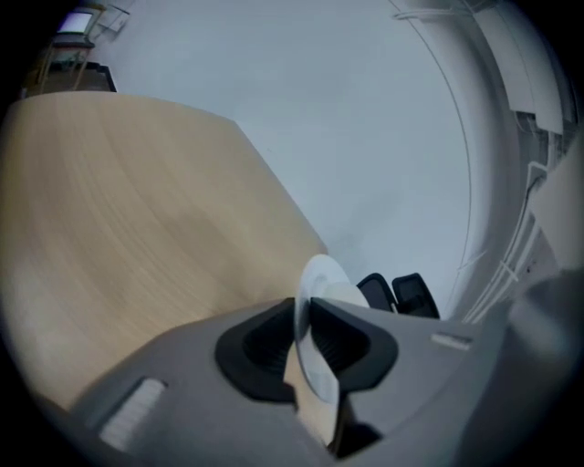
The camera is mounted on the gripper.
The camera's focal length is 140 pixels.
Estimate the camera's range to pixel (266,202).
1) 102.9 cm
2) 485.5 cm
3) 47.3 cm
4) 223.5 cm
3
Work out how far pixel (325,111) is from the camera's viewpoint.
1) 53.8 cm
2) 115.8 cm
1
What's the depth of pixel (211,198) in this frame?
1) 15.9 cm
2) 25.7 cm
2
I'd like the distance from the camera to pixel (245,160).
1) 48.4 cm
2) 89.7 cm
1
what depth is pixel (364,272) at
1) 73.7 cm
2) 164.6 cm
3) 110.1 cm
3
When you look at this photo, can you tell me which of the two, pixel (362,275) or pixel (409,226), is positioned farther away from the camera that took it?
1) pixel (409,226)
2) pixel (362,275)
2
